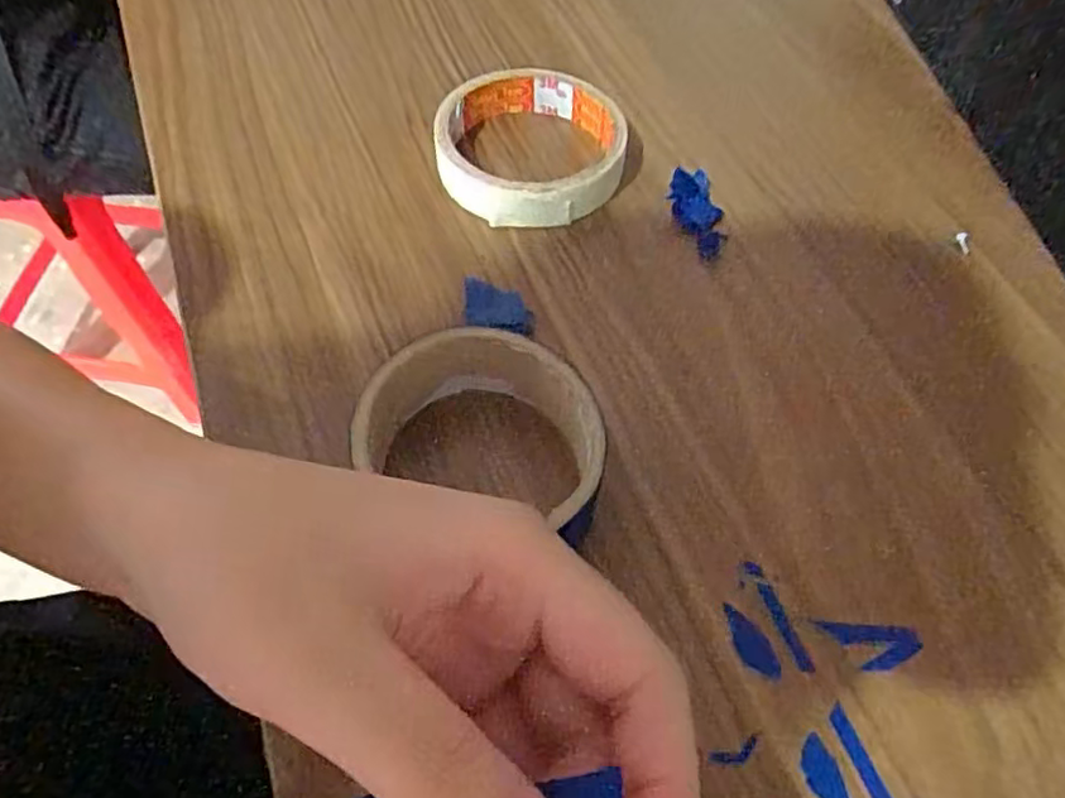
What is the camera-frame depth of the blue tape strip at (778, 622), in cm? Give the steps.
Edge pixels: (747, 561), (811, 672)
True size across the line of sight ≈ 4.3 cm
Size in pixels = √((811 - 747)² + (672 - 561)²) = 128 px
Focal length ≈ 740 px
Depth = focal length · true size / size in pixels = 740 · 4.3 / 128 = 24.9 cm
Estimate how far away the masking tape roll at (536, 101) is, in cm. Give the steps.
Edge pixels: (433, 148), (628, 148)
True size across the line of sight ≈ 9.2 cm
Size in pixels = 628 - 433 = 195 px
Depth = focal length · true size / size in pixels = 740 · 9.2 / 195 = 34.9 cm
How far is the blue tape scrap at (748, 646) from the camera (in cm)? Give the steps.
Edge pixels: (728, 603), (769, 679)
True size across the line of sight ≈ 2.9 cm
Size in pixels = √((769 - 728)² + (679 - 603)²) = 86 px
Depth = focal length · true size / size in pixels = 740 · 2.9 / 86 = 25.0 cm
